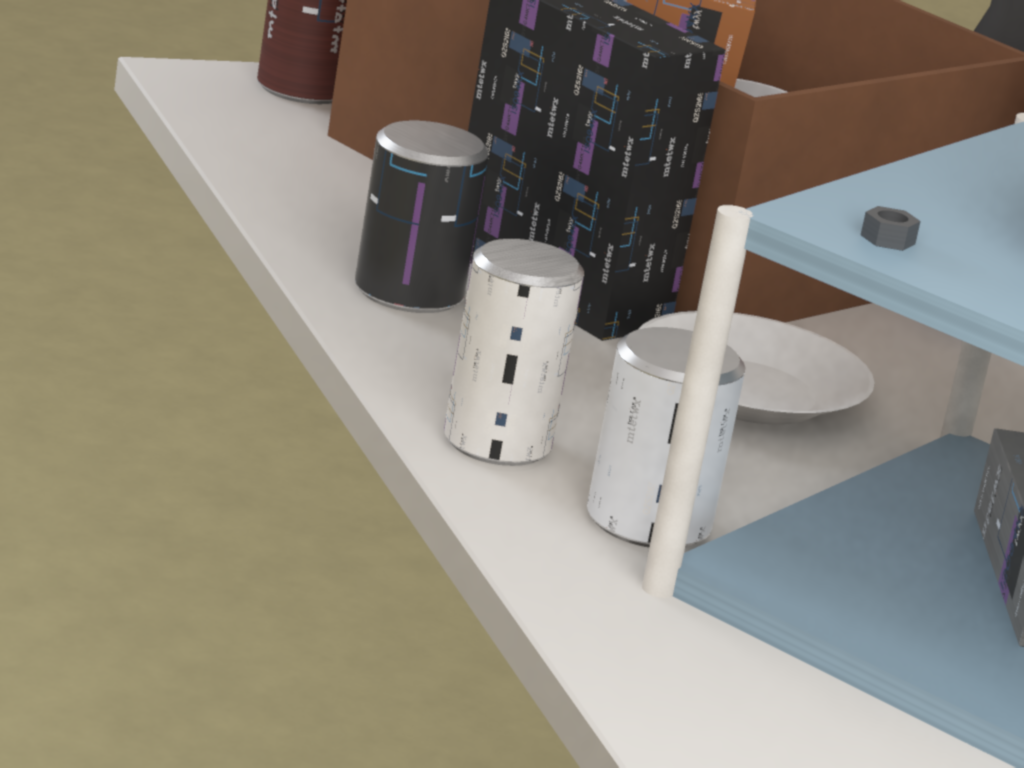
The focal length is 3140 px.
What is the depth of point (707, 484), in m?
1.789
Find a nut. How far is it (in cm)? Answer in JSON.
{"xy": [890, 228], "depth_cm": 164.5}
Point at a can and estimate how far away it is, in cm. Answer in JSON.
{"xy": [513, 351], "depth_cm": 183.5}
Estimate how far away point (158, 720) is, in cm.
337.6
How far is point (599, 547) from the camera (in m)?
1.788
